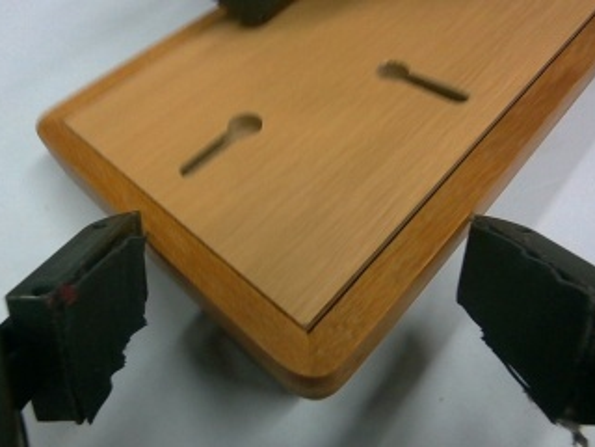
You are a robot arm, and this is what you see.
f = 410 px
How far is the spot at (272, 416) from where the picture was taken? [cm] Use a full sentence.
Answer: From the viewpoint of this photo, the spot at (272, 416) is 10.0 centimeters away.
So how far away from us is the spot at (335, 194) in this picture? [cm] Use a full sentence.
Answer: The z-distance from the camera to the spot at (335, 194) is 10.6 centimeters.
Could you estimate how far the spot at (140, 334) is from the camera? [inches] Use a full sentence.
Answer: The spot at (140, 334) has a depth from the camera of 4.3 inches.
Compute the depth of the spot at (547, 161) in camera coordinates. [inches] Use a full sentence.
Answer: The range from the camera to the spot at (547, 161) is 5.7 inches.
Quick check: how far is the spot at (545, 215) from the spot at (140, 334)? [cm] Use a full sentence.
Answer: As the crow flies, the spot at (545, 215) to the spot at (140, 334) is 12.8 centimeters.
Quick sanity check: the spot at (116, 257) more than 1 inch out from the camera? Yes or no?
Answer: Yes
